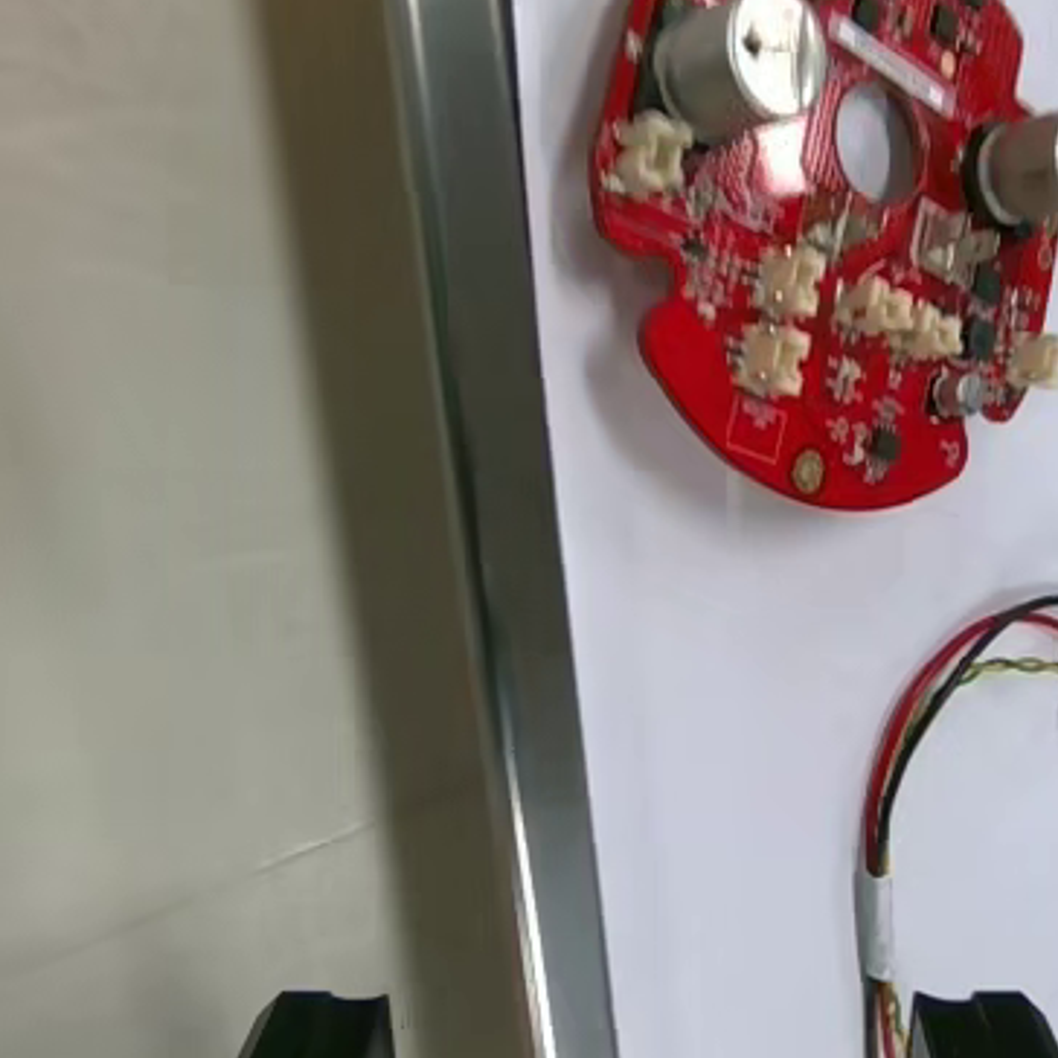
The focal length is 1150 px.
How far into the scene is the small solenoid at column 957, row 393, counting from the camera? 19.8 centimetres
